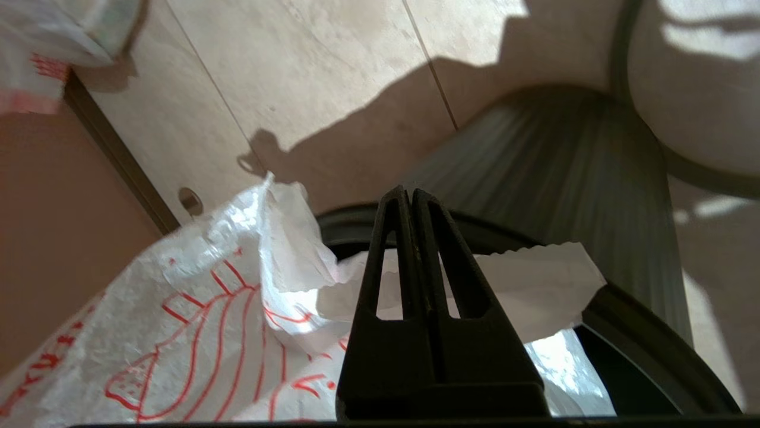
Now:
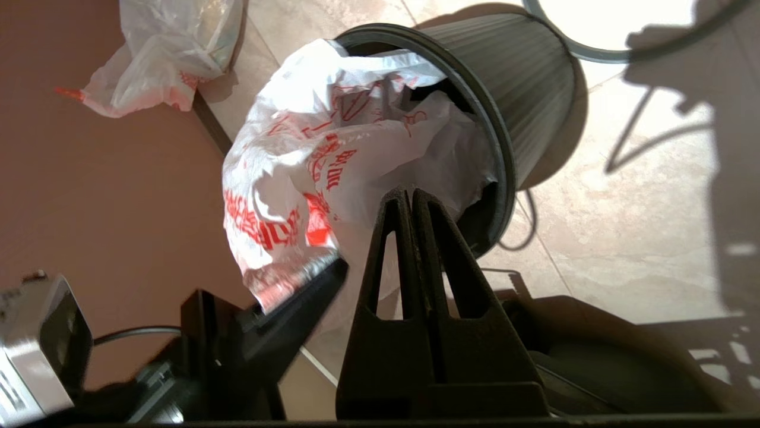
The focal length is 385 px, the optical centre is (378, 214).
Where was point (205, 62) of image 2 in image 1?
[81, 43]
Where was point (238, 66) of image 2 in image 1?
[139, 53]
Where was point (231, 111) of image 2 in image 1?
[128, 111]
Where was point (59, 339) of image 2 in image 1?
moved
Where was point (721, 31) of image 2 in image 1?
out of view
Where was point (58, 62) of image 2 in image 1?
out of view
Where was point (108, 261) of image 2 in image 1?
out of view
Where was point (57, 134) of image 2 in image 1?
out of view
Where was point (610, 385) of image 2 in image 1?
out of view
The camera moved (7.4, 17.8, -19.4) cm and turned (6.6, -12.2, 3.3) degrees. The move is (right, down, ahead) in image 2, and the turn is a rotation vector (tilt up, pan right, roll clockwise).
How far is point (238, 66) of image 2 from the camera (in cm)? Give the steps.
Same point in image 1: (139, 53)
Lens distortion: small
Corrected for the turn = (139, 53) rotated by (-6.6, 12.2, -3.3) degrees = (241, 126)
Disparity in y = 126 - 66 = 60 px
Pixels from centre = 126 - 214 = -88 px
Depth = (focal length * move down - pixels from centre * move ahead) / disparity = (385 * 17.8 - (-88) * (-19.4)) / 60 = (6853 - 1707.2) / 60 = 5145.8 / 60 = 85.8 cm
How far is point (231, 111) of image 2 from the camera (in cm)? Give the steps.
Same point in image 1: (128, 111)
Lens distortion: small
Corrected for the turn = (128, 111) rotated by (-6.6, 12.2, -3.3) degrees = (232, 176)
Disparity in y = 176 - 111 = 65 px
Pixels from centre = 176 - 214 = -38 px
Depth = (focal length * move down - pixels from centre * move ahead) / disparity = (385 * 17.8 - (-38) * (-19.4)) / 65 = (6853 - 737.2) / 65 = 6115.8 / 65 = 94.1 cm
